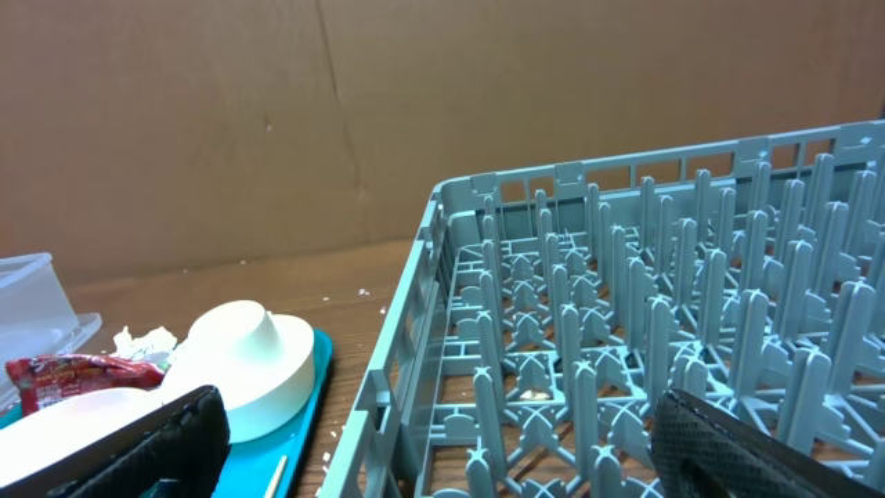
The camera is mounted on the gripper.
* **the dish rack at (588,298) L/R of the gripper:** Right.
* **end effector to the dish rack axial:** 28.3 centimeters.
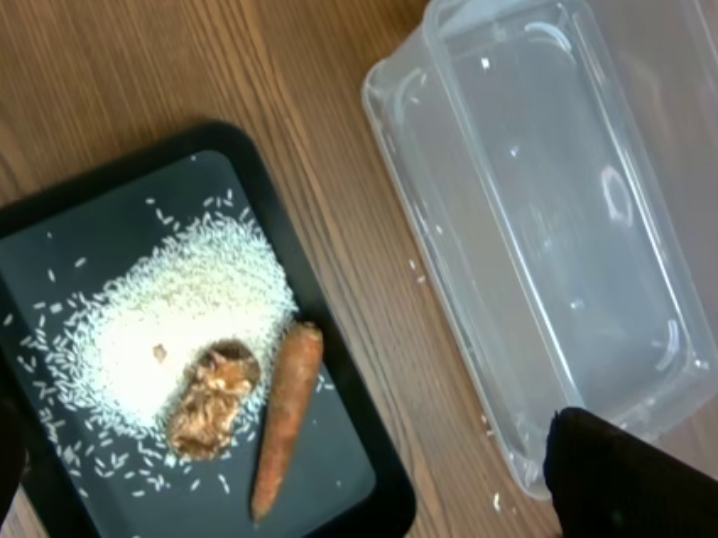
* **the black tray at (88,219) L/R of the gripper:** Left.
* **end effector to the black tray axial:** 22.4 centimeters.
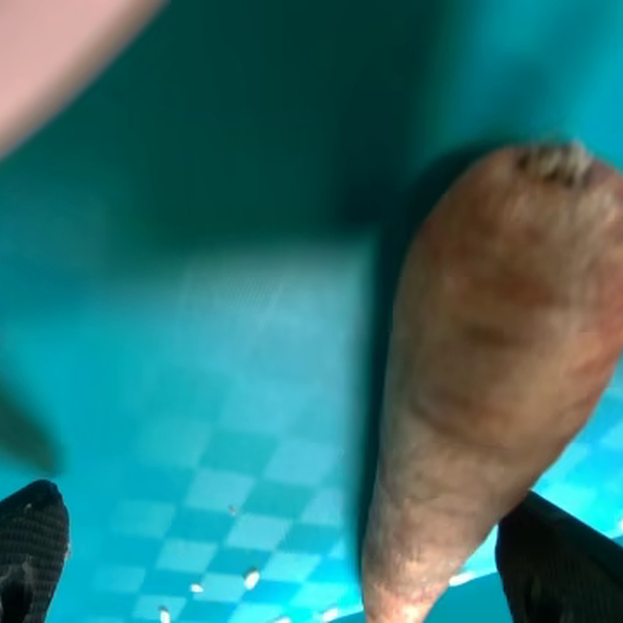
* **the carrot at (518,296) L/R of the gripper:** Right.
